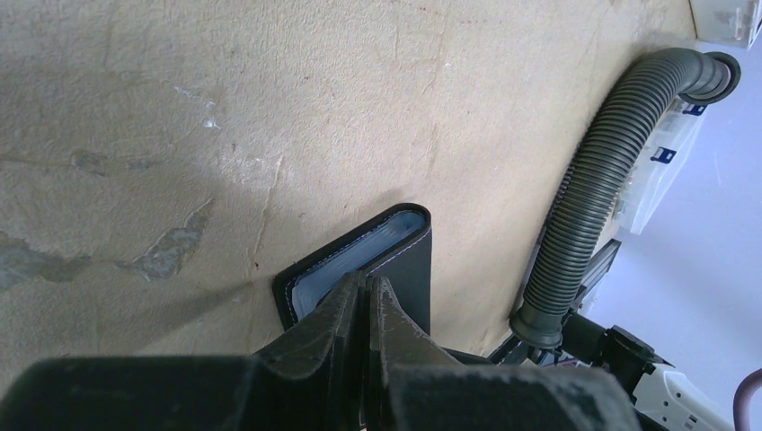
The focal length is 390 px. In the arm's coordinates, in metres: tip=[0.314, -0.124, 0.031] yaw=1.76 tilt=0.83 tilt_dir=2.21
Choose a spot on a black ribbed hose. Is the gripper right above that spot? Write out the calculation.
Black ribbed hose: pixel (678, 71)
Where the gripper would land: (334, 259)
Offset right in the image ~ 0.374 m
Offset up in the image ~ 0.042 m
Image right, in the arm's axes = (cos(yaw), sin(yaw)) = (cos(1.76), sin(1.76)) = (-0.188, 0.982)
Image up, in the arm's axes = (-sin(yaw), cos(yaw)) = (-0.982, -0.188)
Move = offset right * image right + offset up * image up = 0.374 * (-0.188, 0.982) + 0.042 * (-0.982, -0.188) = (-0.112, 0.359) m
New position = tip + move = (0.314, -0.124) + (-0.112, 0.359) = (0.202, 0.235) m
Length of the move = sqrt((-0.112)**2 + 0.359**2) = 0.376 m
Lined up (within 0.02 m)? 0.376 >= 0.02, so no
